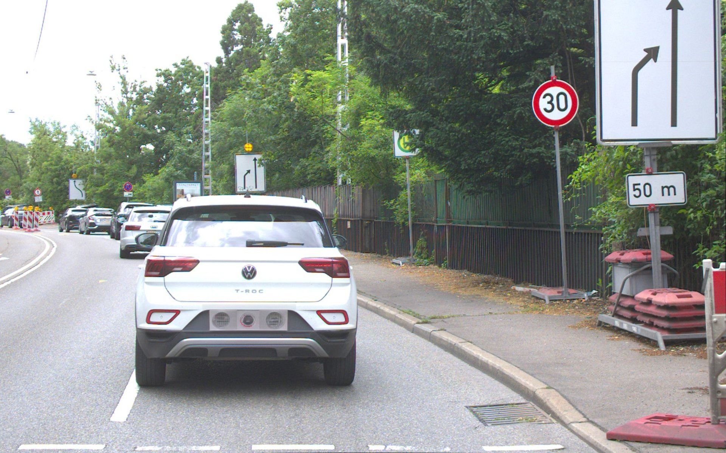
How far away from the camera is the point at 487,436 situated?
27.8 ft

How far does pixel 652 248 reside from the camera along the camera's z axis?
48.4 ft

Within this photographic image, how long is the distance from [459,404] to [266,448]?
7.62 feet

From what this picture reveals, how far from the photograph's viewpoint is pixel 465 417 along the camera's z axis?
9226mm

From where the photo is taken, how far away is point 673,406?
900 cm

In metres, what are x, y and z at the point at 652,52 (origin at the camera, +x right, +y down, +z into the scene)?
(2.82, -1.63, 12.54)

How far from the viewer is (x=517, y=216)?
21.8 metres

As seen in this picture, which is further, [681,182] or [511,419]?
[681,182]

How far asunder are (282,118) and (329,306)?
4623 cm

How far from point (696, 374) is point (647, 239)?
204 inches

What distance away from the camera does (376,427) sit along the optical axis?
8691 millimetres

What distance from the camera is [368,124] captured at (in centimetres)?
3178

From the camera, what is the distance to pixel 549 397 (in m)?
9.41

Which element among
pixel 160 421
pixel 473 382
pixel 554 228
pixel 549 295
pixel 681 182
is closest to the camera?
pixel 160 421

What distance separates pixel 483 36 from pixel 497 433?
9.37 metres

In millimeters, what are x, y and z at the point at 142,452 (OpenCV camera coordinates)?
(-1302, 1369, 7744)

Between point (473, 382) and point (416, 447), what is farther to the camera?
point (473, 382)

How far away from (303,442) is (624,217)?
823cm

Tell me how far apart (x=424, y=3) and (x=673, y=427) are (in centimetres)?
1104

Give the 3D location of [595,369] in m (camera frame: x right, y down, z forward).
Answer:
(1.95, 1.22, 10.75)

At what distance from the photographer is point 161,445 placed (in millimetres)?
8065

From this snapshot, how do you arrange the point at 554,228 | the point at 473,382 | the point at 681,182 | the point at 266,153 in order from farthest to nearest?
1. the point at 266,153
2. the point at 554,228
3. the point at 681,182
4. the point at 473,382
